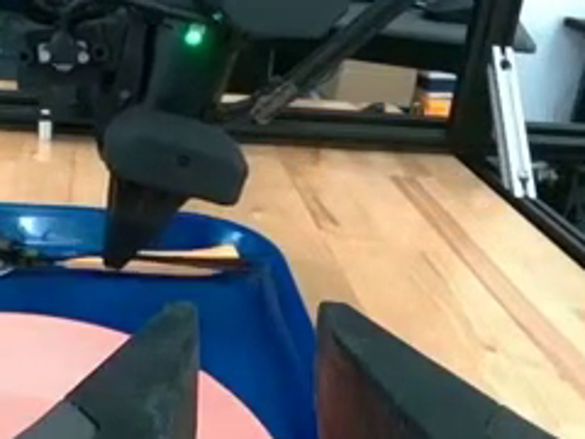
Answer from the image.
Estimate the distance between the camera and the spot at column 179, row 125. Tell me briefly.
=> Roughly 0.350 meters from the viewpoint.
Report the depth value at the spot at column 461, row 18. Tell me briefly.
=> Looks like 1.076 meters.
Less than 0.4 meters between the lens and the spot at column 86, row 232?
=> no
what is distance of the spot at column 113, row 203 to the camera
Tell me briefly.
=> Looks like 0.424 meters.
